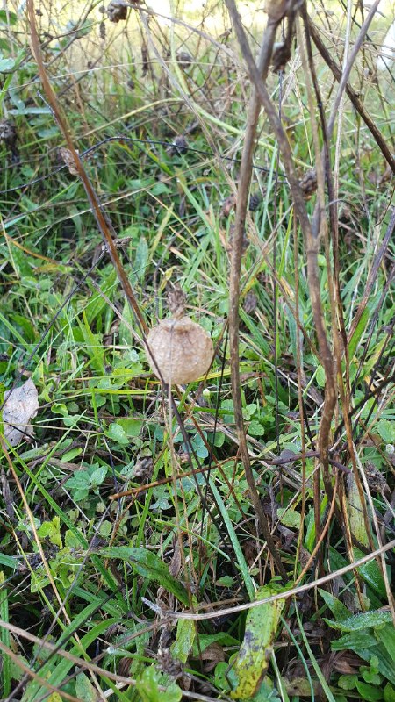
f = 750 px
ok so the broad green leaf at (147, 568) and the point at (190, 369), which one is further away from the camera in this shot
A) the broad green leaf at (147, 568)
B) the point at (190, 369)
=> A) the broad green leaf at (147, 568)
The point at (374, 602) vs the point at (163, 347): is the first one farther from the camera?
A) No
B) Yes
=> B) Yes
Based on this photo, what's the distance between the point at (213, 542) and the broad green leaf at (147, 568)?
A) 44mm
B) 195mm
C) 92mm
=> A) 44mm
